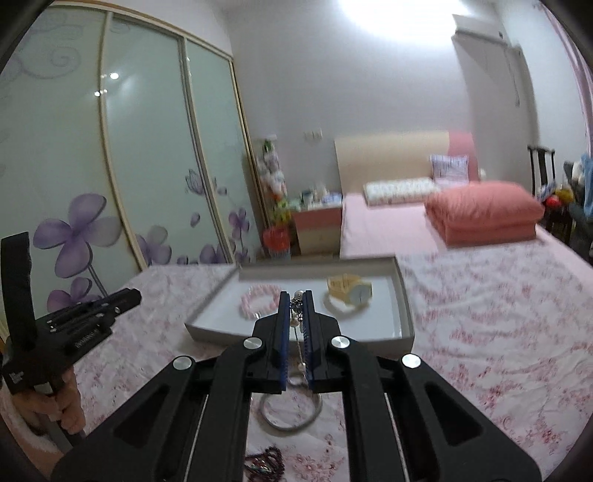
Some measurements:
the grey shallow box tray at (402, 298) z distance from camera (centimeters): 30.6
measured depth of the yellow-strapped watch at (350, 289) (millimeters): 325
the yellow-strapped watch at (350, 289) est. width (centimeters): 7.1
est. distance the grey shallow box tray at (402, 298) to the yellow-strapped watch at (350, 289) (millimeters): 82
